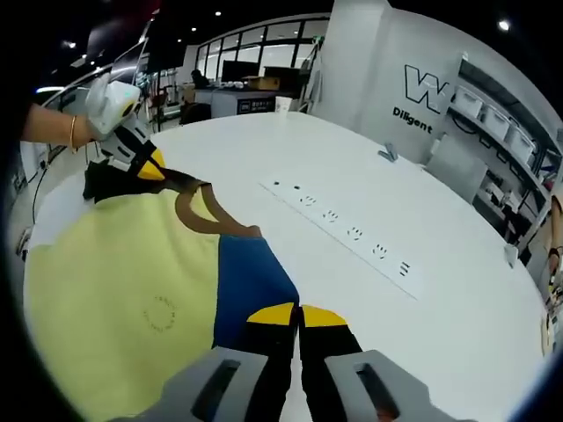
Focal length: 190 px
Input: Based on this photo, what's the distance between the blue shoulder at (249,280) and the white power strip at (347,235)? Tell me briefly.
Output: 0.147 meters
Input: Give me the range from the camera to the blue shoulder at (249,280). Tell me briefly.
Output: About 0.152 meters from the camera.
Input: What's the depth of the white power strip at (347,235) in this frame? Tell me briefly.
Output: Looks like 0.242 meters.
Input: Tell me how far into the scene the surface at (181,187) sits, measured from the camera. Answer in a sentence.
Output: It's about 0.245 meters away.
Input: 0.4 meters — is the surface at (305,254) closer than that to the camera?
Output: yes
Input: What's the depth to the surface at (268,159)? Answer in a sentence.
Output: The camera is 0.365 meters from the surface at (268,159).
Input: Report the depth value at the surface at (427,190). Tell me briefly.
Output: 0.446 meters or so.
Input: Measure how far the surface at (195,312) and the surface at (268,159) are from each other. Tell me briefly.
Output: Straight line: 0.313 meters.
